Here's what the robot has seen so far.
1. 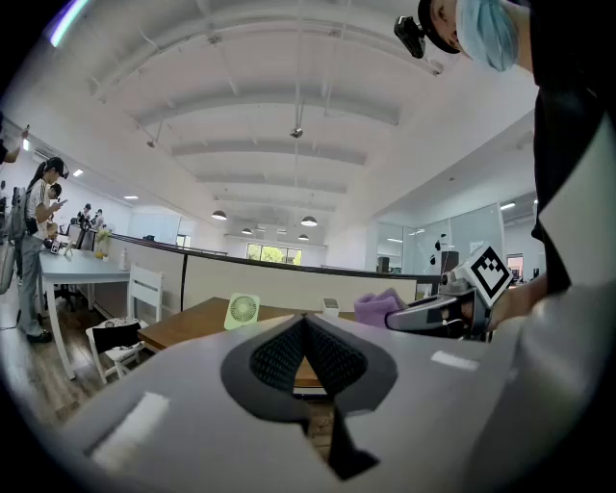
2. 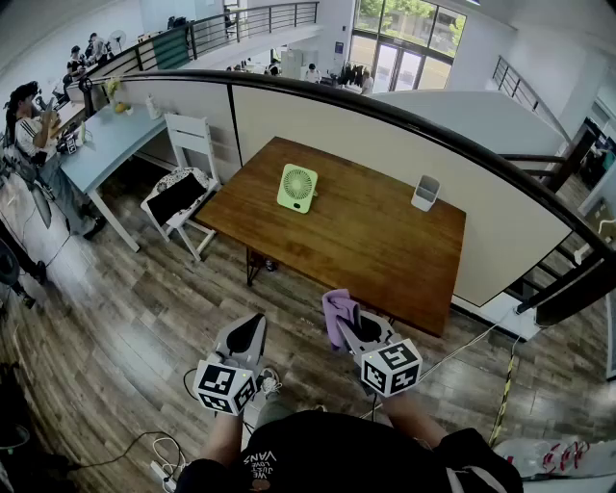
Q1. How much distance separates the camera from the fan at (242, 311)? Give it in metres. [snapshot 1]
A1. From where the picture was taken, the fan at (242, 311) is about 0.56 m away.

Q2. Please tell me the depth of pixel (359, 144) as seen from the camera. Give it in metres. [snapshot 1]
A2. Looking through the camera, pixel (359, 144) is about 2.77 m away.

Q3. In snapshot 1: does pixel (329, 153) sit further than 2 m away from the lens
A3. yes

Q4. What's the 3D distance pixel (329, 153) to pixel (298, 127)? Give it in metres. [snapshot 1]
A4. A straight line from pixel (329, 153) to pixel (298, 127) would be 1.60 m long.

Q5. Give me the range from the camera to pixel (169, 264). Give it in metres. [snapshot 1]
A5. Measured from the camera, pixel (169, 264) is 0.87 m away.

